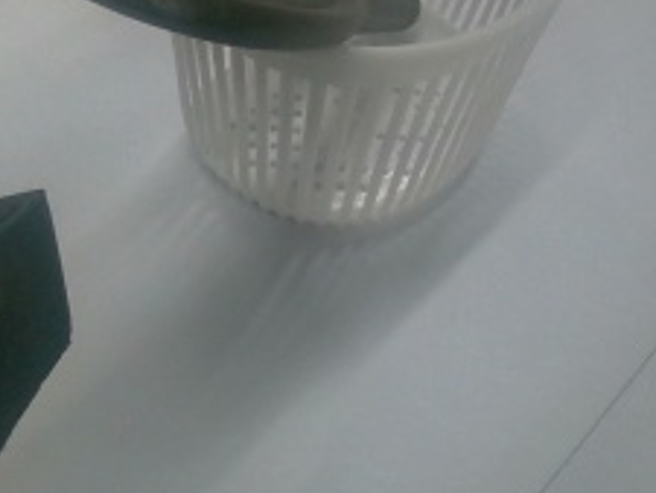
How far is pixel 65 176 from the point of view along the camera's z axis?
22.7 cm

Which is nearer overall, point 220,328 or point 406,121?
point 406,121

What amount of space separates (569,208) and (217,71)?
0.484 ft

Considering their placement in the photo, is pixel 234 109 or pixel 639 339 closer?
pixel 234 109

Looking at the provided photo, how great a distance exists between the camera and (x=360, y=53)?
0.470 feet

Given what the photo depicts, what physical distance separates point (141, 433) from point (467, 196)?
0.143 meters

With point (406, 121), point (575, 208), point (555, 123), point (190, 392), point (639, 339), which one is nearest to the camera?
point (406, 121)

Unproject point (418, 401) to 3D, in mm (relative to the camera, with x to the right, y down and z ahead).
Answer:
(29, 50, 200)

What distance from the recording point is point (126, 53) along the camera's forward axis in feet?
0.847

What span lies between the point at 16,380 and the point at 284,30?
0.268ft

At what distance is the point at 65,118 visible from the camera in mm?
239

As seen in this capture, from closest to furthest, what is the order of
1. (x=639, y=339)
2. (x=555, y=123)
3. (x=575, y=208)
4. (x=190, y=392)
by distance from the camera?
(x=190, y=392) < (x=639, y=339) < (x=575, y=208) < (x=555, y=123)

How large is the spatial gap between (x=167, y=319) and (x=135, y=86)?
101 mm

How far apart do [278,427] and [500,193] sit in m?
0.124

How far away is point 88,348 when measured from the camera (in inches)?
7.73

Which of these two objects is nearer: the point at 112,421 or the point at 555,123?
the point at 112,421

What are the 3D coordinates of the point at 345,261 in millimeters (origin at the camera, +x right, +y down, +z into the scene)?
(6, 5, 222)

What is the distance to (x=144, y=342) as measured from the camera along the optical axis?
0.199 metres

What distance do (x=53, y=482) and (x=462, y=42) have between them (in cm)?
15.9

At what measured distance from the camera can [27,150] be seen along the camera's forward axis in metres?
0.230

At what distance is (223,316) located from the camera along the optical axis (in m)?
0.207

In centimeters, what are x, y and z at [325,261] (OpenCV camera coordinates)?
(-0.1, 0.5, 22.2)

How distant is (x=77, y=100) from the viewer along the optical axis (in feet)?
0.800
